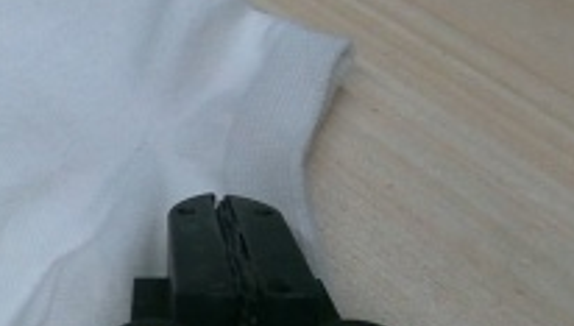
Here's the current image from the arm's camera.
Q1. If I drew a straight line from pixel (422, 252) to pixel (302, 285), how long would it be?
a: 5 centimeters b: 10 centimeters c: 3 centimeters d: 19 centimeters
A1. a

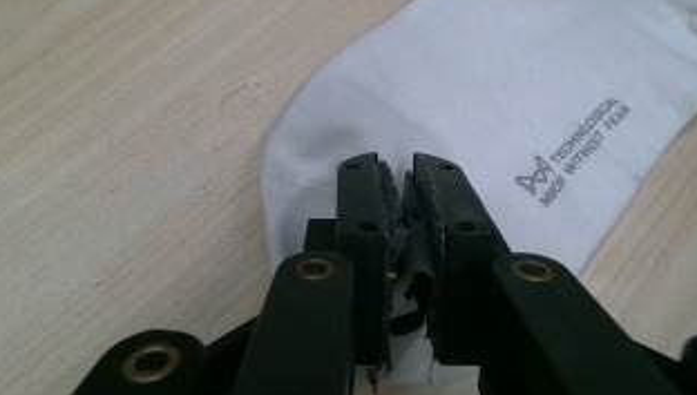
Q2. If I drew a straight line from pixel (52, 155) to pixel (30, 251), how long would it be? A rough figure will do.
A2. 2 centimeters

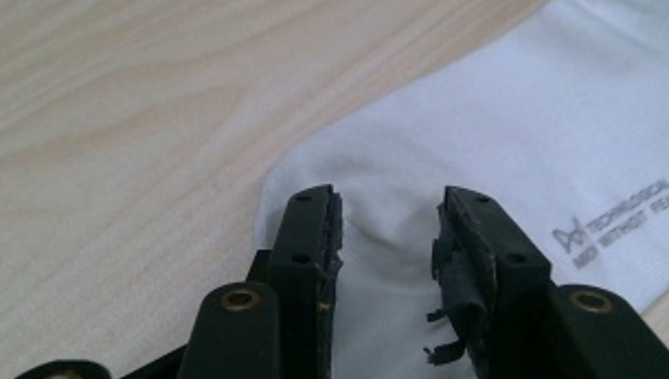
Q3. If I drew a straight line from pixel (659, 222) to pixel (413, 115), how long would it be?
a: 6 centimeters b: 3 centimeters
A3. a

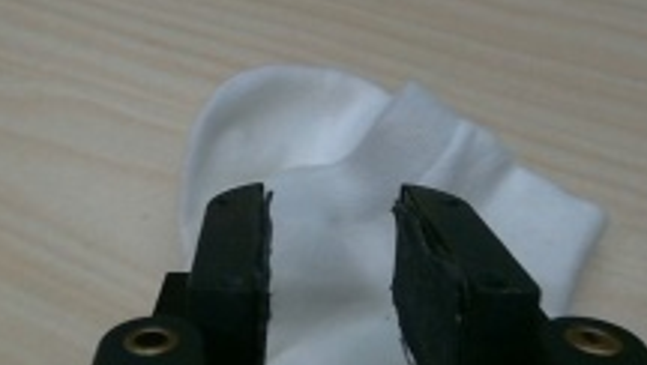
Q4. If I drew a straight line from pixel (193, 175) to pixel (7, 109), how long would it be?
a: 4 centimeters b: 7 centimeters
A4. b

